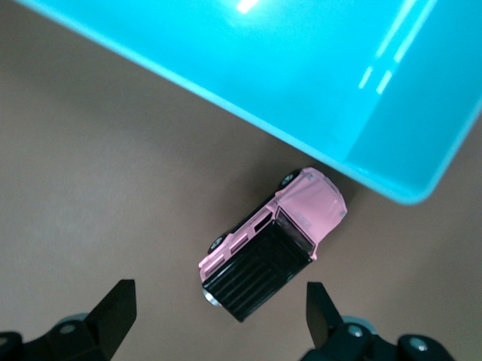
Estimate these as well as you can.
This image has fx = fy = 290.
Which way the turquoise bin at (369, 84) moves to reach the pink jeep toy, left or right in the image: left.
For the turquoise bin at (369, 84) versus the pink jeep toy in the camera frame, the vertical direction is up.
